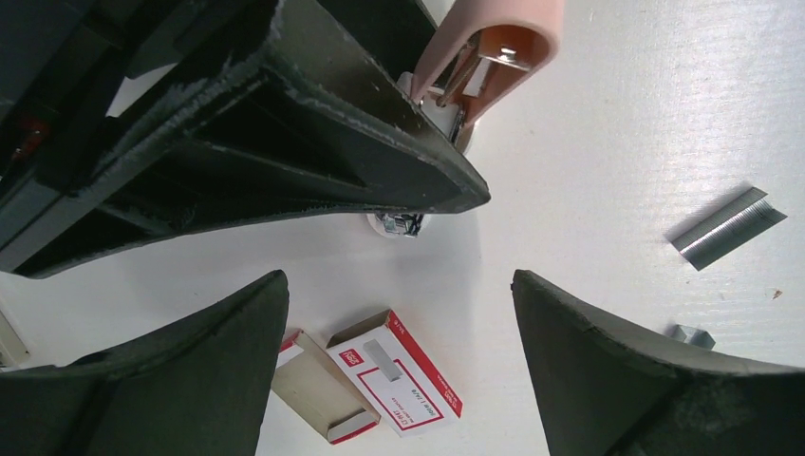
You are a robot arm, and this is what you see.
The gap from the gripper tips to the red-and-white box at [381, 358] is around 7 cm.
